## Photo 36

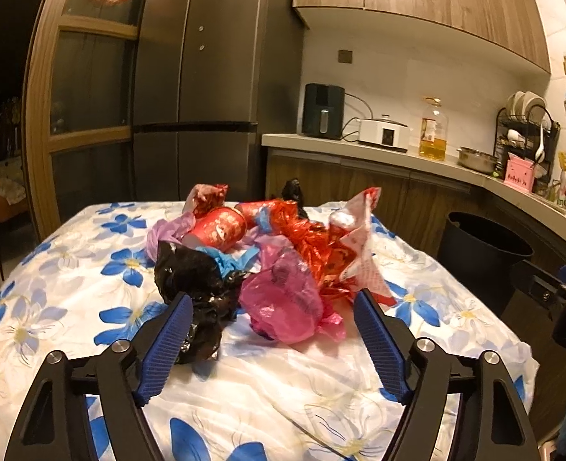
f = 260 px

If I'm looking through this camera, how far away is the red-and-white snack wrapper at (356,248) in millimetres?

246 mm

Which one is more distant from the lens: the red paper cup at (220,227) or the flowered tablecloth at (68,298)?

the red paper cup

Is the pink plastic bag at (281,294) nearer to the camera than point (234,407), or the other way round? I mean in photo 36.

point (234,407)

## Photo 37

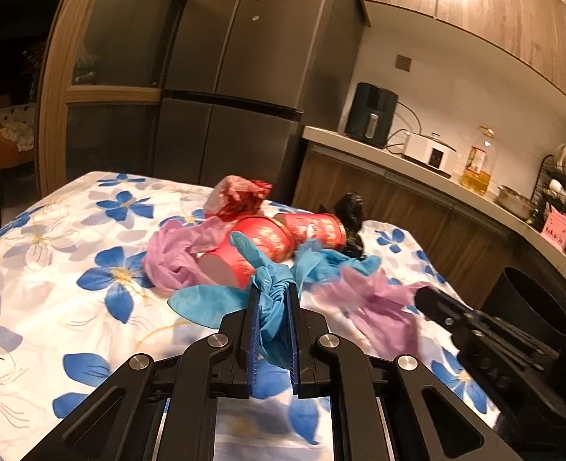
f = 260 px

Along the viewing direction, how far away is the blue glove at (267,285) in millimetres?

119 mm

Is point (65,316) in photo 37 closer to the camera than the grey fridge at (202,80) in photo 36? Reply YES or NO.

YES

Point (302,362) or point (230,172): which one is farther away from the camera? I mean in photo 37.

point (230,172)

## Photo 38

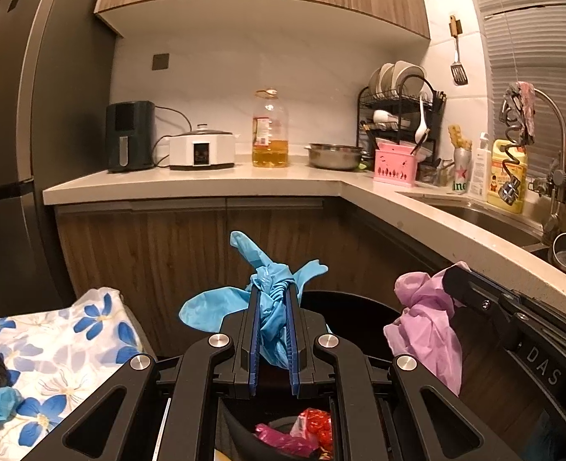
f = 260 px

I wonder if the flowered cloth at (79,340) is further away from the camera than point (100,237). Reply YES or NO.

NO

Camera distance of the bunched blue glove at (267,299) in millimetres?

112 mm

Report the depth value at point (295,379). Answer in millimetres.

66 mm

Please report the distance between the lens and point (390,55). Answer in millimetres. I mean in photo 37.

1111 mm

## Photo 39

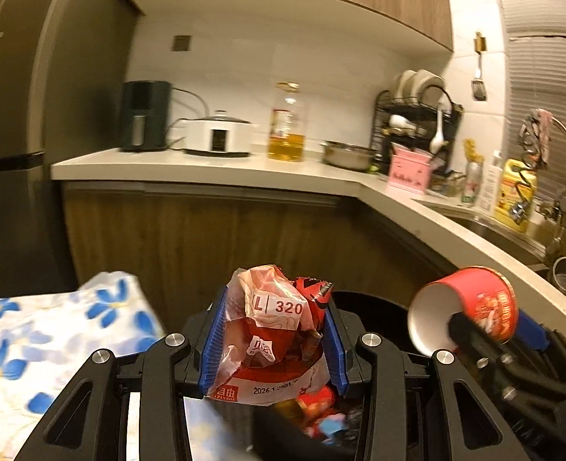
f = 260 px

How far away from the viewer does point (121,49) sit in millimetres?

761 mm

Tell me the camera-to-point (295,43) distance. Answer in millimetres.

1024 mm

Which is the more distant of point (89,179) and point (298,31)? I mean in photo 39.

point (298,31)

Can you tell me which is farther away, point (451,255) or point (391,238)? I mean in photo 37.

point (451,255)

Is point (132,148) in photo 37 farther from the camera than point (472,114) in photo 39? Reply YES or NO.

YES

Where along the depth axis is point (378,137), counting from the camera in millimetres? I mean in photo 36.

1100 mm

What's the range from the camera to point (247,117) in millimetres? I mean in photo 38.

1143 mm

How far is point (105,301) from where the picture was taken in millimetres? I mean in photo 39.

329 mm

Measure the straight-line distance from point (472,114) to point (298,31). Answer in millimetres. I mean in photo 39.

921 mm

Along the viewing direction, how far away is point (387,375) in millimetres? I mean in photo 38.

66 mm

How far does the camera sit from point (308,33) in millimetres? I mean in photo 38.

1036 mm

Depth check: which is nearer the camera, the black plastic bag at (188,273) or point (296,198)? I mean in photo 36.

the black plastic bag at (188,273)

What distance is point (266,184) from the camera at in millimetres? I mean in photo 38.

704 mm

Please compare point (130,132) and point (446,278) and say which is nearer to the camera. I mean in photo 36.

point (446,278)

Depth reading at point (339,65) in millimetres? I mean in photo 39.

1102 mm

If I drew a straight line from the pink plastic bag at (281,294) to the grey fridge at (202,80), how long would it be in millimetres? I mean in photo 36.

1014 mm

